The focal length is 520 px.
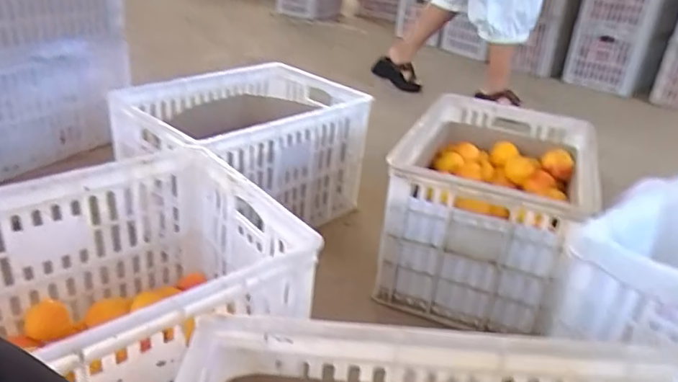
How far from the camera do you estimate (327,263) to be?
3.575ft

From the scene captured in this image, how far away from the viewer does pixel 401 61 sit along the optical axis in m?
2.348

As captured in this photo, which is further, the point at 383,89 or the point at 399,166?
the point at 383,89

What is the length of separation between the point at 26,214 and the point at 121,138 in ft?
1.344

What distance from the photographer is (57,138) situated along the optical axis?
1.415 meters

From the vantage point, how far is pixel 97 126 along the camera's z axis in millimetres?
1494

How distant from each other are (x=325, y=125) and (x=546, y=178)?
49.0cm

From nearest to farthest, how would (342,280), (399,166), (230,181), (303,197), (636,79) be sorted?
(230,181), (399,166), (342,280), (303,197), (636,79)

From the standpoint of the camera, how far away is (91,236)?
2.664 ft

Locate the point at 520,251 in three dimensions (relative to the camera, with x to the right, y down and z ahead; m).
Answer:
(0.303, 0.101, 0.873)

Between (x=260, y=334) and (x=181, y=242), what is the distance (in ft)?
1.840

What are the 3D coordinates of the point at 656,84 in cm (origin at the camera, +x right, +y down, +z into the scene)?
(124.8, -41.7, 204.9)

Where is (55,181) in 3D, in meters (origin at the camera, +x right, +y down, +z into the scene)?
(-0.408, -0.014, 0.751)

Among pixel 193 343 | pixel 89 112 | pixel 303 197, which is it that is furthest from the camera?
pixel 89 112

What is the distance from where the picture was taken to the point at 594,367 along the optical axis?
53.5cm

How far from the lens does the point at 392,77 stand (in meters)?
2.401

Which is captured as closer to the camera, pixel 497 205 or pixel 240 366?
pixel 240 366

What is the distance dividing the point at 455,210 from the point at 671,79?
1554 mm

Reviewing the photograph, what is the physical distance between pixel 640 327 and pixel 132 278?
776mm

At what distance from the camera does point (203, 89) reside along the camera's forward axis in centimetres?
128.1

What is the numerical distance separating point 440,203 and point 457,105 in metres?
0.495

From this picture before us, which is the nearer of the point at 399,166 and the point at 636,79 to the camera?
the point at 399,166

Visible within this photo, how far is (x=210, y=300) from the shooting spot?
58.4 centimetres
